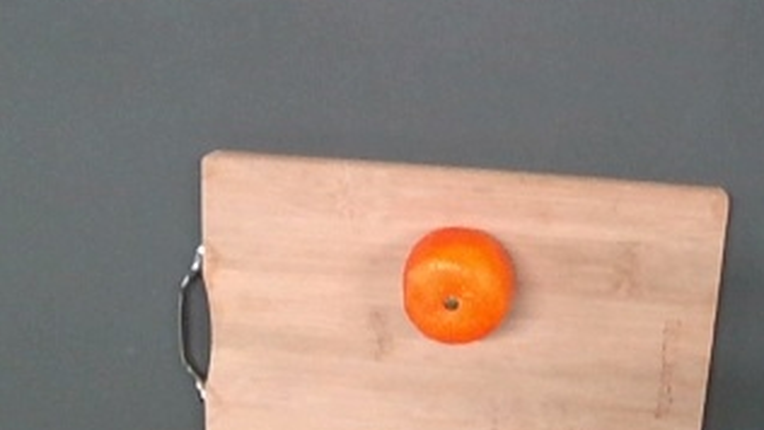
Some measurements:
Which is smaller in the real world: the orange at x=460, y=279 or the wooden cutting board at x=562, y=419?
orange
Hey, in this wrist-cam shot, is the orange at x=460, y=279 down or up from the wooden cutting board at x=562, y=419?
up
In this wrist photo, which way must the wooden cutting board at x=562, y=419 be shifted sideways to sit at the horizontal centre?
left
